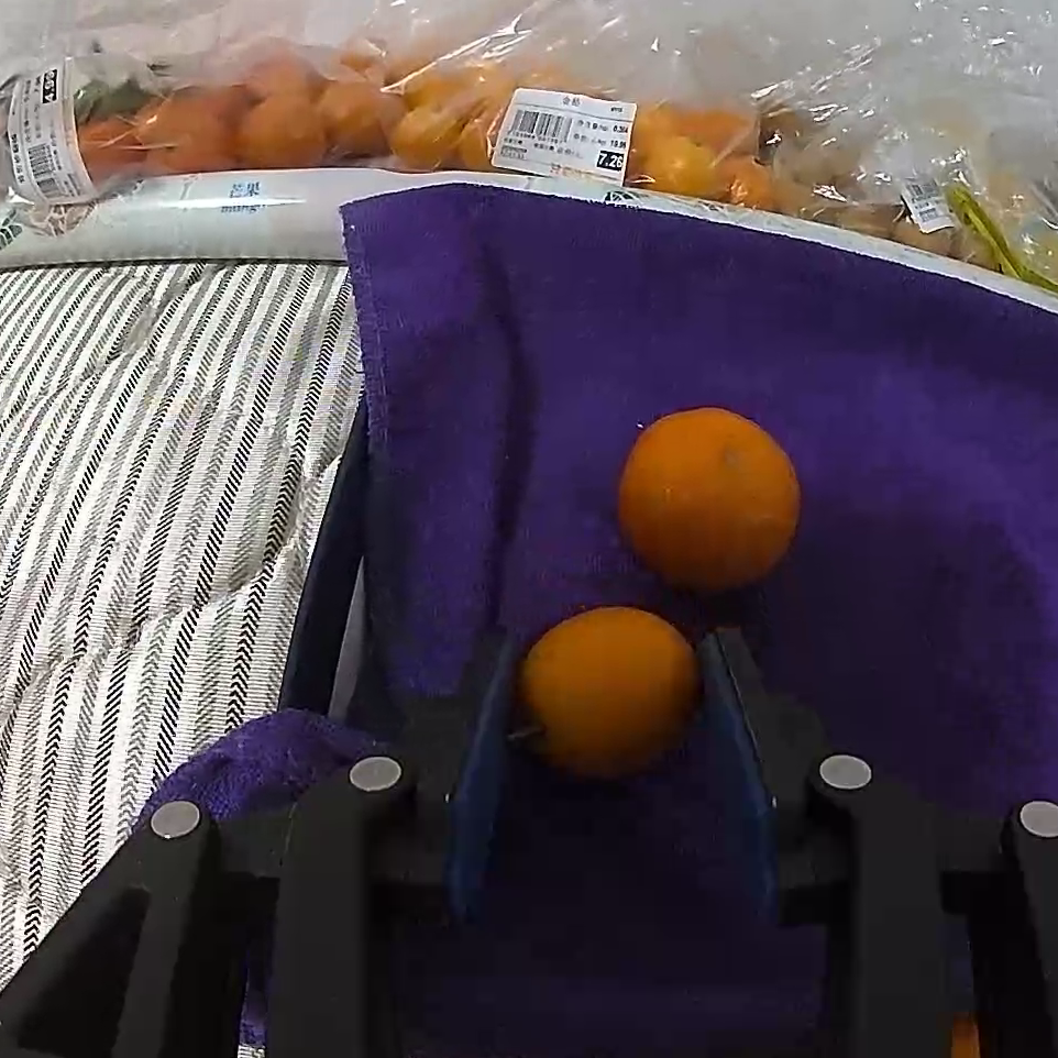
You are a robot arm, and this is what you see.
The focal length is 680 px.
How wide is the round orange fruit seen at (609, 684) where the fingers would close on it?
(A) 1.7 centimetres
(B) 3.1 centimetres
B
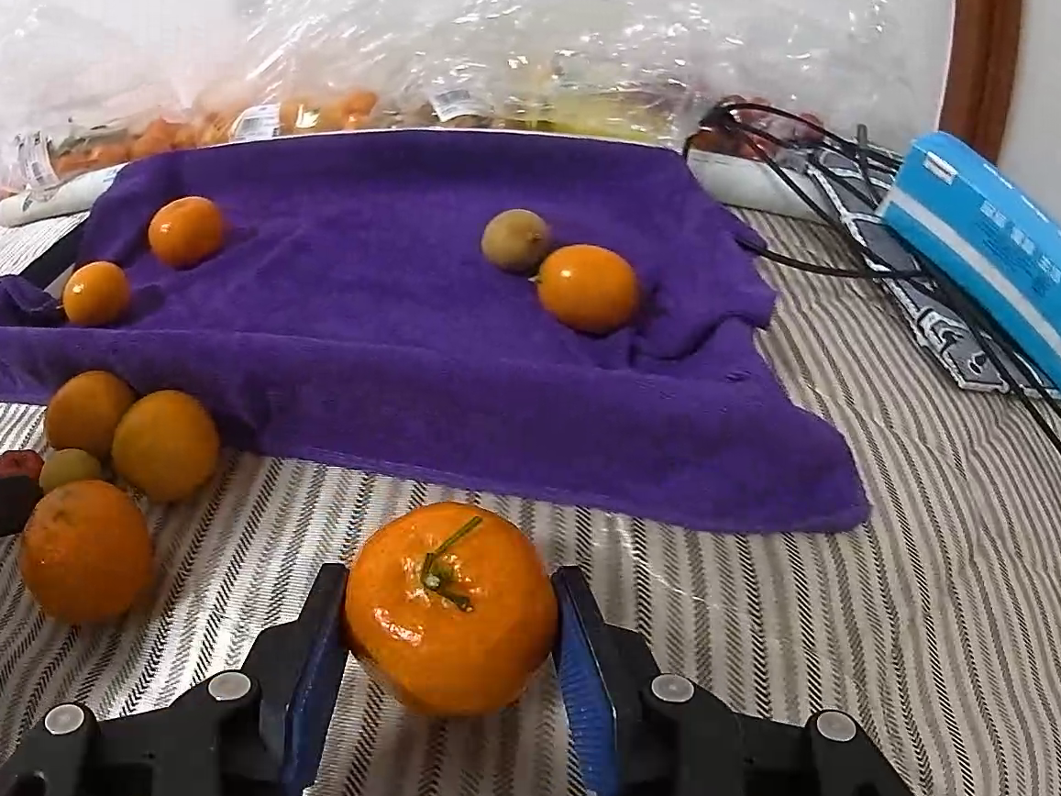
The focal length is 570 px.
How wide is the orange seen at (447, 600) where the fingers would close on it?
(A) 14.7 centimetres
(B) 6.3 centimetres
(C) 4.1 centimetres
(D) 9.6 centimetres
C
